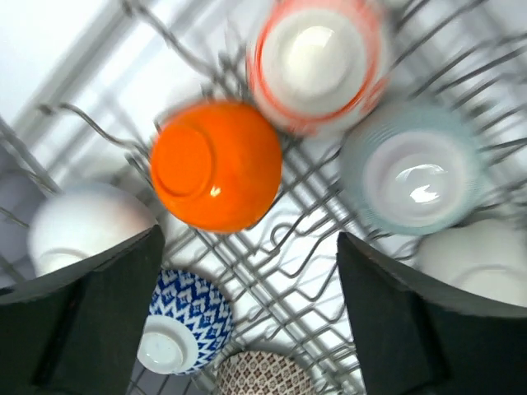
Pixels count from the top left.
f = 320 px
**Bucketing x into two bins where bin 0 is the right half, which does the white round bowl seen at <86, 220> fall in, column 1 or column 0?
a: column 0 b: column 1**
b

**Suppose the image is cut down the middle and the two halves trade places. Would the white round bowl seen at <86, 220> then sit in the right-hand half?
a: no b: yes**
b

